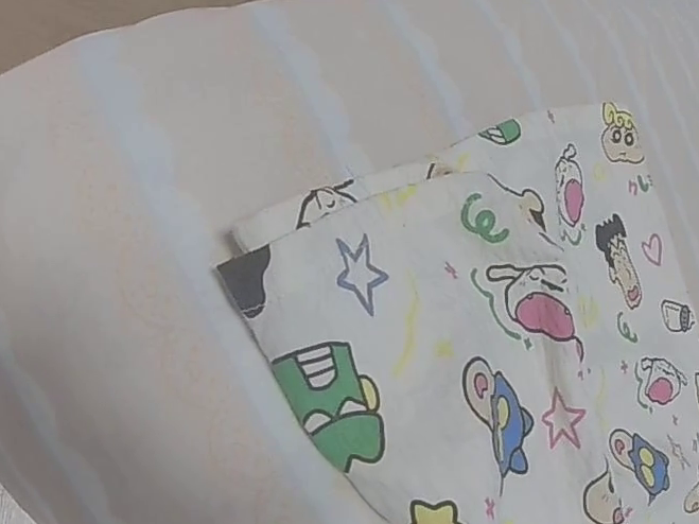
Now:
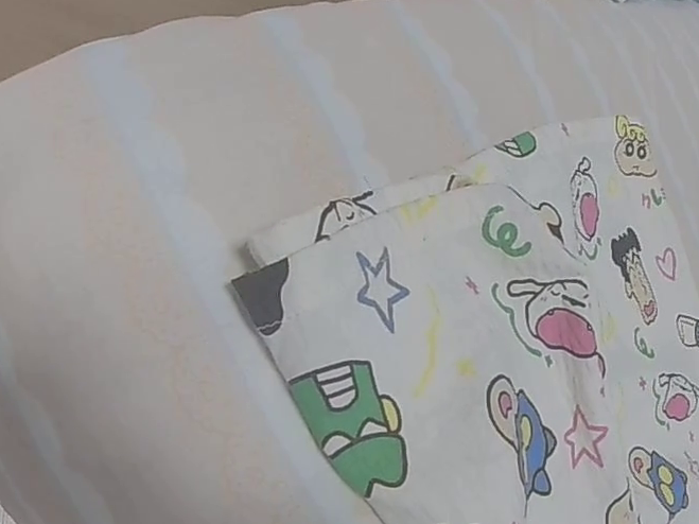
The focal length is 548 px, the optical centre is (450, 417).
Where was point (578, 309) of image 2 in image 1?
[557, 293]
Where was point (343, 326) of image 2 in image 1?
[323, 308]
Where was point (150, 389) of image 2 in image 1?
[140, 369]
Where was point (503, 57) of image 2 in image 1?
[490, 46]
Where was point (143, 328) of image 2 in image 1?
[134, 311]
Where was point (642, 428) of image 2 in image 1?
[623, 410]
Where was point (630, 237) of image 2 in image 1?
[615, 222]
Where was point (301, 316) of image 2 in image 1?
[283, 299]
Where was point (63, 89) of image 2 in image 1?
[57, 83]
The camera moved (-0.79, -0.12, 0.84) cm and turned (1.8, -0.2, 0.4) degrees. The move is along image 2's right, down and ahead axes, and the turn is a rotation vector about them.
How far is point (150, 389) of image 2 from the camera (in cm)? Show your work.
Match in image 1: (140, 369)
Lens distortion: too large to triangulate
Depth ~ 14.6 cm
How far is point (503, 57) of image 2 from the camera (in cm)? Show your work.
Match in image 1: (490, 46)
Lens distortion: too large to triangulate
Depth ~ 27.5 cm
